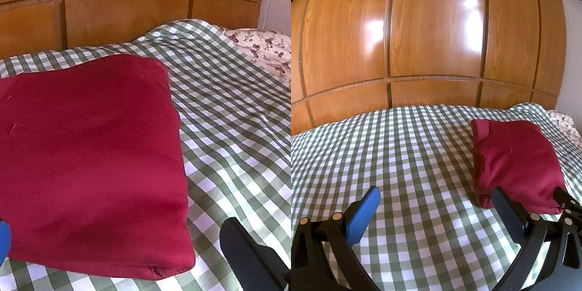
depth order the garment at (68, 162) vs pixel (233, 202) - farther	Pixel (233, 202).
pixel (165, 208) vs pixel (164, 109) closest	Pixel (165, 208).
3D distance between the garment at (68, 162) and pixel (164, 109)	0.110 m.
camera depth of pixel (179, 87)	0.445 m.
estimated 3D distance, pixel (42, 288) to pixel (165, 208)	0.110 m.
